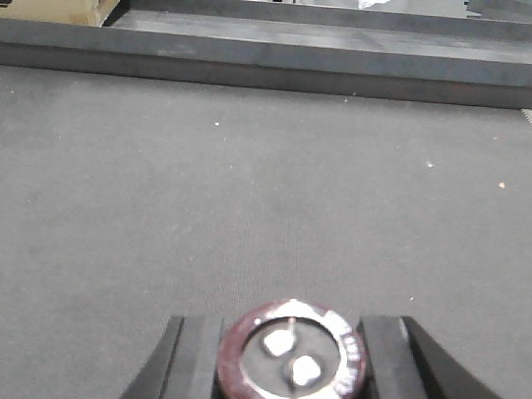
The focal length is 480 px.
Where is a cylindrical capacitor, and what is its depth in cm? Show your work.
Position in the image: (292, 358)
Edge pixels: (220, 385), (362, 385)
Apparent size = 362 − 220 = 142 px
Real size ≈ 2.6 cm
Distance = focal length × real size / apparent size = 480 × 2.6 / 142 = 8.8 cm
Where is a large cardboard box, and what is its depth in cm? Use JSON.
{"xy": [82, 15], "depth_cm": 75.6}
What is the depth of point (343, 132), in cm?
70.8
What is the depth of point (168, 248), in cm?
51.9
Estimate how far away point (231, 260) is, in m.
0.512
